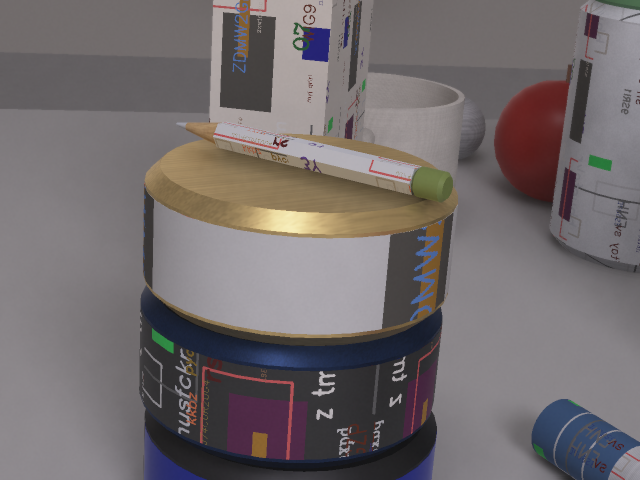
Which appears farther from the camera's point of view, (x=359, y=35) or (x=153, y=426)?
(x=359, y=35)

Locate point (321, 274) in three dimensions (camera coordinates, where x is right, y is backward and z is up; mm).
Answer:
(0, -268, -8)

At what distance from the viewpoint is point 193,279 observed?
0.28 meters

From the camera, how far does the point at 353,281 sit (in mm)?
271

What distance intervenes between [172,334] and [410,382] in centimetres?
6.4

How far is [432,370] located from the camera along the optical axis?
0.31 metres

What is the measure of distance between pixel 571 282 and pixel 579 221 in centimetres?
3.9

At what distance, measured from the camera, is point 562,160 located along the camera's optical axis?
0.57 metres

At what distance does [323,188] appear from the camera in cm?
28.7

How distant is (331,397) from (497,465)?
109mm

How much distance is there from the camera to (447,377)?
427 mm

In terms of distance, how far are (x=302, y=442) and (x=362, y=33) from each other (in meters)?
0.20

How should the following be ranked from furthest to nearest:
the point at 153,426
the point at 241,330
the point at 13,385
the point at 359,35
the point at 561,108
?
the point at 561,108, the point at 359,35, the point at 13,385, the point at 153,426, the point at 241,330

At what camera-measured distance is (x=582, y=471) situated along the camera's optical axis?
13.73 inches

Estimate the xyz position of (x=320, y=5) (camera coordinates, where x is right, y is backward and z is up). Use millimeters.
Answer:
(0, -363, 76)

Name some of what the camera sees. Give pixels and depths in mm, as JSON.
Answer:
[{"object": "pencil", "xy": [327, 159], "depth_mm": 294}]

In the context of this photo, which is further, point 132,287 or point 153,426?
point 132,287

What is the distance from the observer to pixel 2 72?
4.35 meters
